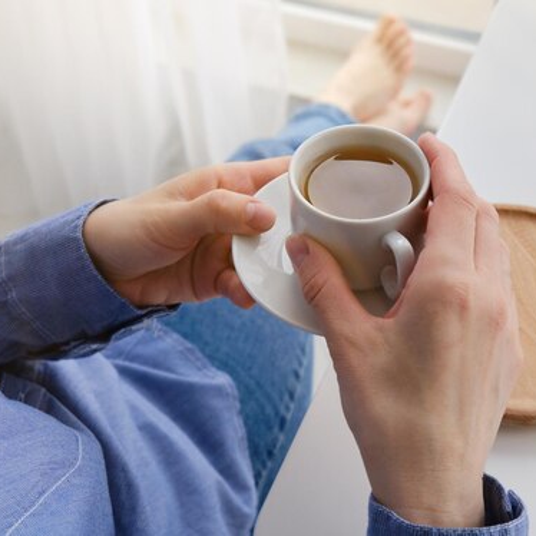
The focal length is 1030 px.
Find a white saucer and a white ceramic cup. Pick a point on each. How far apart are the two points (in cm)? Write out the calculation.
White saucer: pixel (278, 270), depth ≈ 49.4 cm
White ceramic cup: pixel (369, 235), depth ≈ 46.0 cm
Offset in the image plane ≈ 4.7 cm
Depth offset = 49.4 - 46.0 = 3.4 cm
Total distance = sqrt(offset in the image plane^2 + depth offset^2) = sqrt(4.7^2 + 3.4^2) = 5.8 cm
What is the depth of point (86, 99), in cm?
89.6
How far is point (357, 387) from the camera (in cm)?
44.3
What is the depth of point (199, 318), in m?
0.682
